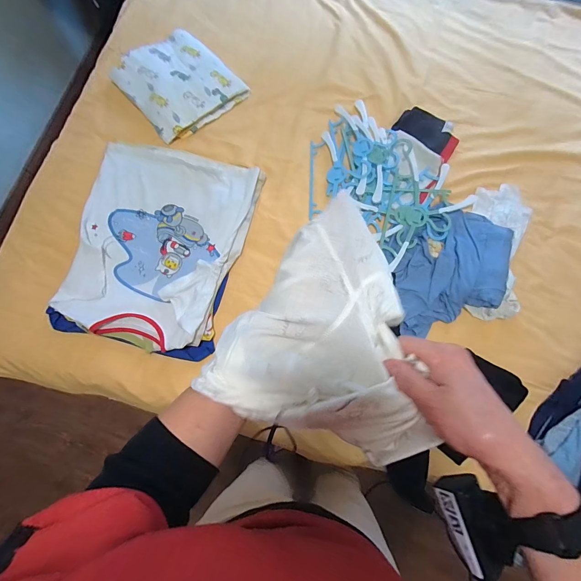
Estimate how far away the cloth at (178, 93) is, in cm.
91.7
